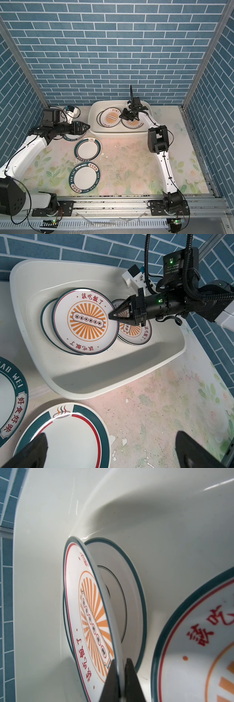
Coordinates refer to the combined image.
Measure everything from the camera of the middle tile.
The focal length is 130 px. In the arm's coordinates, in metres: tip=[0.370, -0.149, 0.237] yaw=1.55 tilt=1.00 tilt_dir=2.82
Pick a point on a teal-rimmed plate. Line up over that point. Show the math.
Teal-rimmed plate: pixel (70, 436)
Going straight down, the gripper lands at: (64, 435)
Error right in the image: about 0.012 m
Error up in the image: about -0.002 m
Image right, in the arm's axes = (cos(yaw), sin(yaw)) = (cos(1.55), sin(1.55)) = (0.021, 1.000)
Image up, in the arm's axes = (-sin(yaw), cos(yaw)) = (-1.000, 0.021)
Move = error right * image right + error up * image up = 0.012 * (0.021, 1.000) + (-0.002) * (-1.000, 0.021) = (0.002, 0.012) m
Target = tip + move = (0.370, -0.149) + (0.002, 0.012) = (0.372, -0.137) m
Length of the move = sqrt(0.002^2 + 0.012^2) = 0.012 m
Lined up before the move (within 0.02 m)? 0.012 < 0.02, so yes
